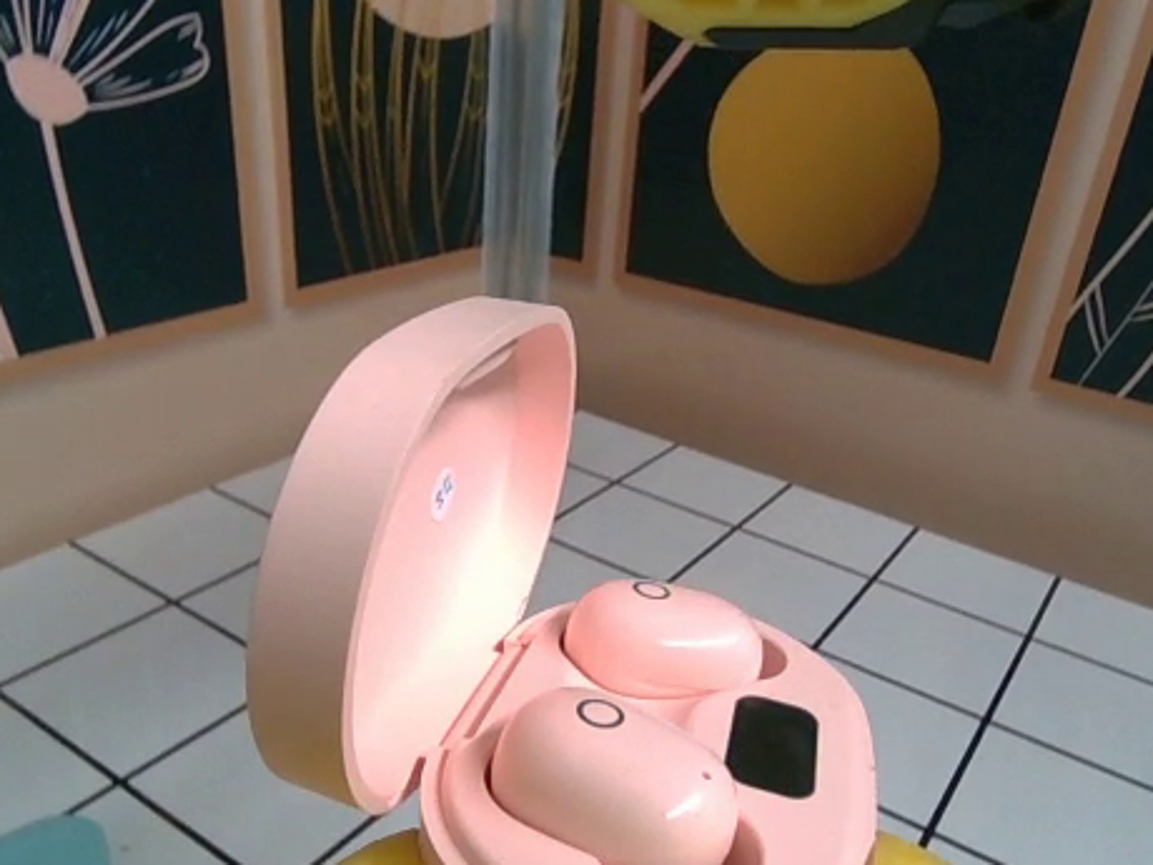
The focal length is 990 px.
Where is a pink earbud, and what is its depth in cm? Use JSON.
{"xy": [607, 778], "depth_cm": 7.6}
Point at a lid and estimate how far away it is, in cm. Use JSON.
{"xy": [429, 389], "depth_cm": 7.4}
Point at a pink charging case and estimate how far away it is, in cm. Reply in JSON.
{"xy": [397, 653], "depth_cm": 9.7}
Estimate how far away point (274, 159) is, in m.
0.65
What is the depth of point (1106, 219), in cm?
64.1
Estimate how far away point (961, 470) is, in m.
0.75
